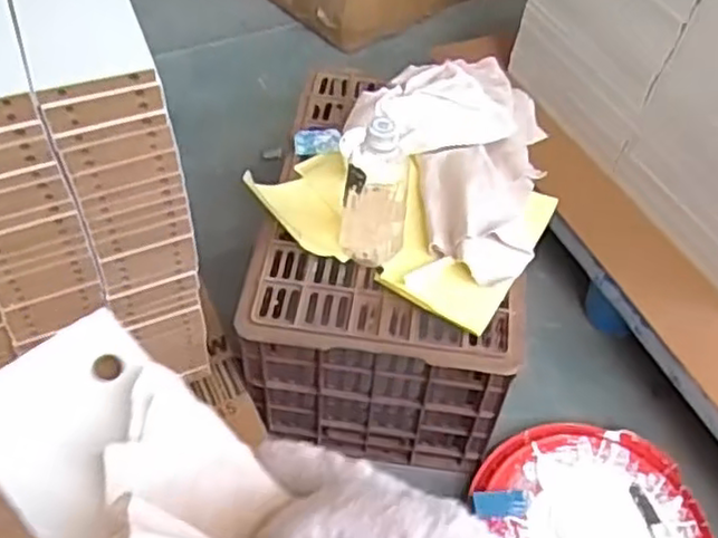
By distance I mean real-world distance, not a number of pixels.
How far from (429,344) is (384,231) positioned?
12.5cm

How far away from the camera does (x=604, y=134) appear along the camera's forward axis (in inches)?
41.41

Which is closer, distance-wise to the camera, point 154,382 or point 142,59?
point 154,382

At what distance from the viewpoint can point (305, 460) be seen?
1.117ft

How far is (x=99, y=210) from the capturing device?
60.4 cm

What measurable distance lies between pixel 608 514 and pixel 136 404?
0.726 metres

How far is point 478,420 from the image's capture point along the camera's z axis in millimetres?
857

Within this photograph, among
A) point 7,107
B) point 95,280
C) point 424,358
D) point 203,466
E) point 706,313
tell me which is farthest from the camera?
point 706,313

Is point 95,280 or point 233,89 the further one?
point 233,89

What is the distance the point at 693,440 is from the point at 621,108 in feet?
1.474

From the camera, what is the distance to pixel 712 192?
908 millimetres

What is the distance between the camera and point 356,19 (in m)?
1.386

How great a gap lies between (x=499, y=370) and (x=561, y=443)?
0.245 meters

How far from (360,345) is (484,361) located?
127mm

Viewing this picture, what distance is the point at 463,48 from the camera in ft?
4.005

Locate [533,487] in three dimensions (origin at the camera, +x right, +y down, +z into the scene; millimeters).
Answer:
(209, 262, 906)

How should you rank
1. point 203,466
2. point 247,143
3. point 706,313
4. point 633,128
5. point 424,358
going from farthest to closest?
point 247,143, point 706,313, point 633,128, point 424,358, point 203,466

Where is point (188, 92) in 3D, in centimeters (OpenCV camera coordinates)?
(-29.6, -30.7, 132.7)

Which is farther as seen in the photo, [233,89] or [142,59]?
[233,89]

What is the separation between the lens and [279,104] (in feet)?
4.387

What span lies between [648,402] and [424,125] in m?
0.487

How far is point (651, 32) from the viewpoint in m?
0.914

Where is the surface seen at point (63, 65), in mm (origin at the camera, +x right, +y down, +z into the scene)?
(-204, -140, 528)
